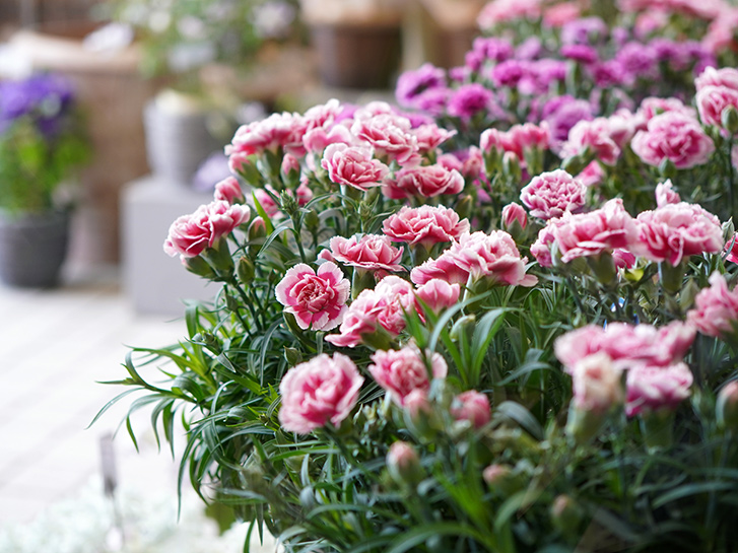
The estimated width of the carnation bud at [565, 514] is 0.014 m.
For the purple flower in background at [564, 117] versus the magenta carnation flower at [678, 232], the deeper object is the purple flower in background.
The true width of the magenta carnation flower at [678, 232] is 0.044 m.
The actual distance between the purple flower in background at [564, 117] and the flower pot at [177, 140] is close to 1.219 m.
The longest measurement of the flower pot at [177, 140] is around 0.161 m.
